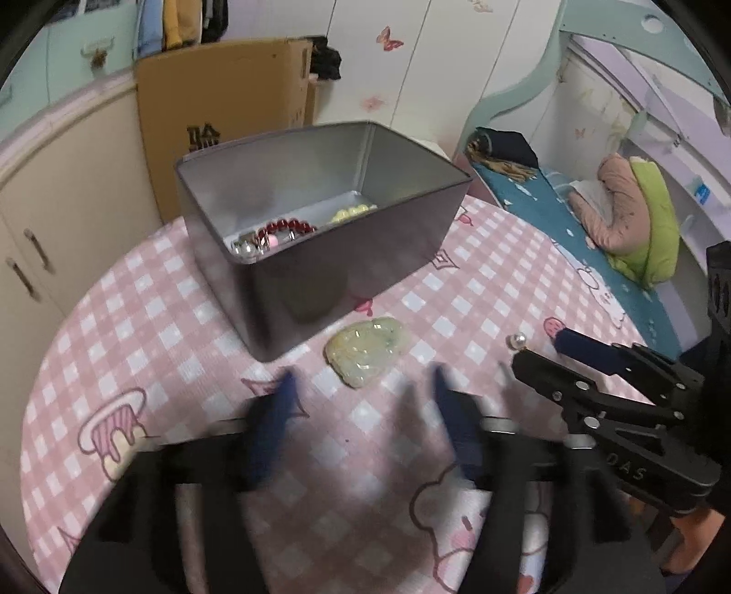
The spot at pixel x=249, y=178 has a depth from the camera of 15.2 cm.
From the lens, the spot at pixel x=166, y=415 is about 10.3 cm away.
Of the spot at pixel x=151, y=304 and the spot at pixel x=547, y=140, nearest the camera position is the spot at pixel x=151, y=304.
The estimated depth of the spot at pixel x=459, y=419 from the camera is 8.6 cm.
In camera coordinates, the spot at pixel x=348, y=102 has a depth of 111.7 cm.
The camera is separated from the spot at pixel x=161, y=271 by 14.9 cm.
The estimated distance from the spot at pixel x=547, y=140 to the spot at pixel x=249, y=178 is 180.2 cm.
